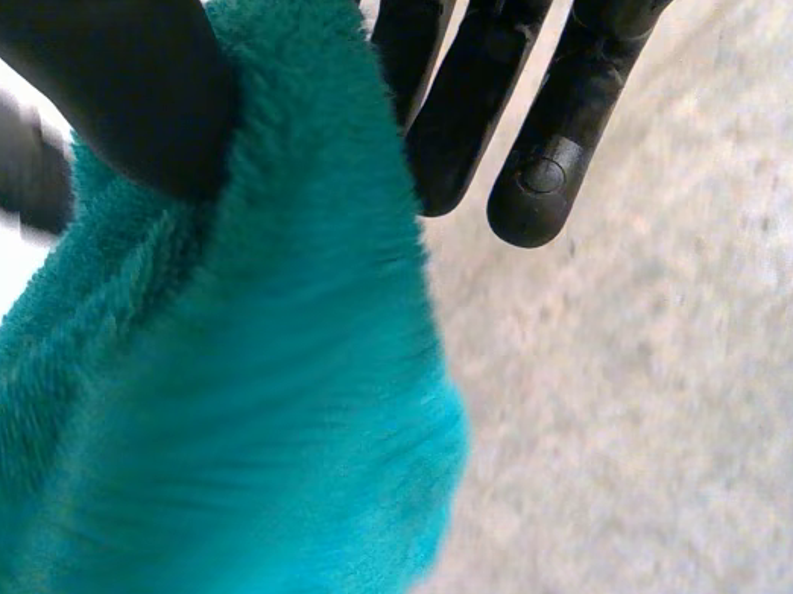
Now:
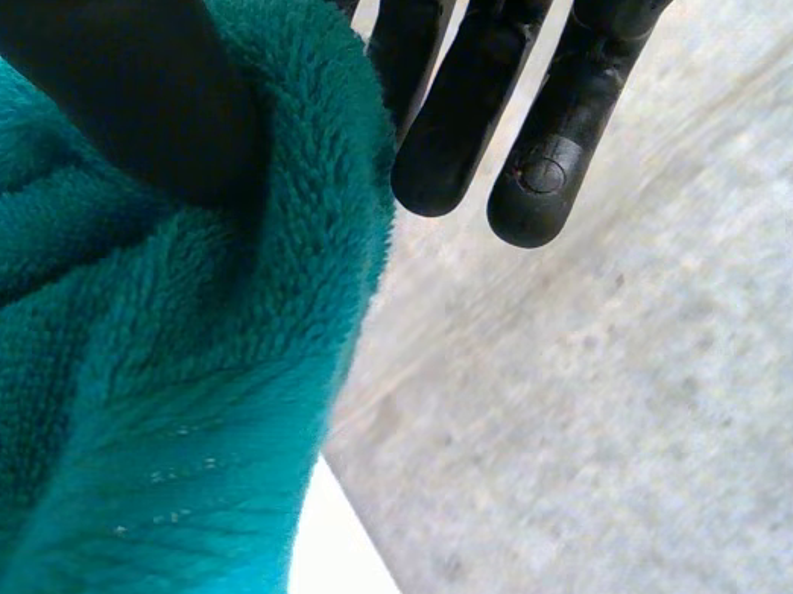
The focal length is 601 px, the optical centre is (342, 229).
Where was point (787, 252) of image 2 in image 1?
[733, 212]
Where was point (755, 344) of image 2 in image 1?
[706, 304]
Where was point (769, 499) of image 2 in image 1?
[724, 456]
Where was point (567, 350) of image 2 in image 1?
[523, 322]
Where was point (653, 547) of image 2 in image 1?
[614, 513]
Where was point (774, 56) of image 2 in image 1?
[715, 14]
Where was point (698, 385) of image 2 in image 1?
[652, 348]
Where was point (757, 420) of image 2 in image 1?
[710, 379]
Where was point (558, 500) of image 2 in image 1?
[519, 473]
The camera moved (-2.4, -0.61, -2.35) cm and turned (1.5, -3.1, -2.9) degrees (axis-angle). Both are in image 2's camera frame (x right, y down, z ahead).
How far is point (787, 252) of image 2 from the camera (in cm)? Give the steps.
Match in image 1: (733, 212)
Lens distortion: small
Corrected for the turn = (733, 212) rotated by (-1.5, 3.1, 2.9) degrees = (781, 249)
Parallax in x = 781 - 787 = -6 px, too small to triangulate
Depth ≈ 60.9 cm
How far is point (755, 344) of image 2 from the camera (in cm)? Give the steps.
Match in image 1: (706, 304)
Lens distortion: small
Corrected for the turn = (706, 304) rotated by (-1.5, 3.1, 2.9) degrees = (749, 343)
Parallax in x = 749 - 755 = -6 px, too small to triangulate
Depth ≈ 60.1 cm
